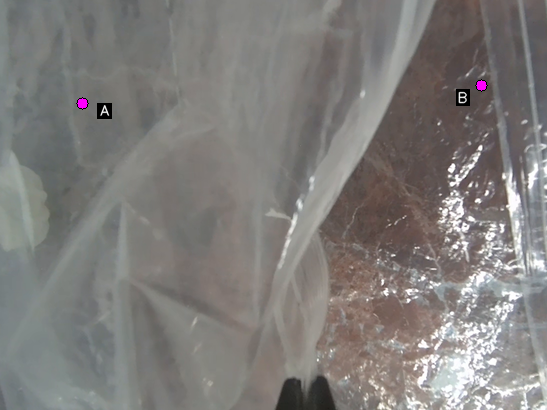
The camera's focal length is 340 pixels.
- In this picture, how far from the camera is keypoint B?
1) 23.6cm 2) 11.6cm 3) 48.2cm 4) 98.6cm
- 2) 11.6cm
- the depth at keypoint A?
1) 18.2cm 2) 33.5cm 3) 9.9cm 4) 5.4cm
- 1) 18.2cm
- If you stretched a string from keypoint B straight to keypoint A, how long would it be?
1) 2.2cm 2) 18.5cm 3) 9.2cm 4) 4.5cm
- 2) 18.5cm
